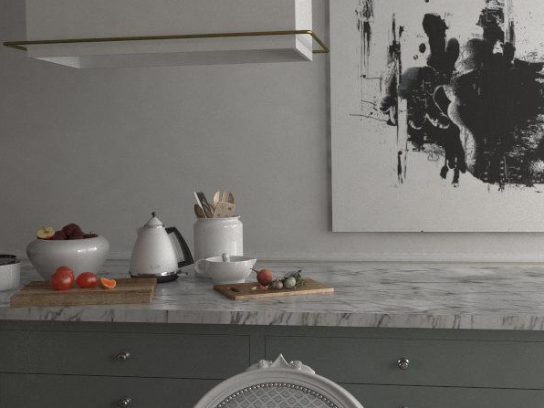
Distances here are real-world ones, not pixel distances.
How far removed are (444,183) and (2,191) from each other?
2376 millimetres

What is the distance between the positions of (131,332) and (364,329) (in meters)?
0.68

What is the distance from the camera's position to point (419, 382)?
2.26 m

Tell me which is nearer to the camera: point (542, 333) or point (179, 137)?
point (542, 333)

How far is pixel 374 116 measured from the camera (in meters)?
4.03

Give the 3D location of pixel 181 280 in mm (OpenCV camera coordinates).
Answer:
(-310, 262, 2778)

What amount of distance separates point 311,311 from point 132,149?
2338mm

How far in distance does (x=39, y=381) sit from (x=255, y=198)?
6.35ft

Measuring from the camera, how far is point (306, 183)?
4151mm

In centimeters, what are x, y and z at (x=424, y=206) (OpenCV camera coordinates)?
(76, 1, 401)

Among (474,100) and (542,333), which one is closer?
(542,333)

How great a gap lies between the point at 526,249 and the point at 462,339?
1.91 meters

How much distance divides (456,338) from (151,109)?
250cm

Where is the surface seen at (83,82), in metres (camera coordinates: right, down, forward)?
(-1.01, -0.65, 4.33)

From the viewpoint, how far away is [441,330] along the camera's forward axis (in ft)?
7.33

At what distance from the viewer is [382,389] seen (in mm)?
2275

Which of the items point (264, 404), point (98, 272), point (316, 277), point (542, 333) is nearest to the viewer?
point (264, 404)

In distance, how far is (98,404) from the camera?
2430 mm

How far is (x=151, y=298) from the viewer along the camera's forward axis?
2423mm

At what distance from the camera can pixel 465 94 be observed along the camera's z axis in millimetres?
3939

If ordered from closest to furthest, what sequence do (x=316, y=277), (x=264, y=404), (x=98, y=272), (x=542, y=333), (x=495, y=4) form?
1. (x=264, y=404)
2. (x=542, y=333)
3. (x=316, y=277)
4. (x=98, y=272)
5. (x=495, y=4)

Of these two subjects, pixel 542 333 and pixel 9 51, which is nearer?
pixel 542 333

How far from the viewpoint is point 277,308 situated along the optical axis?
227 cm
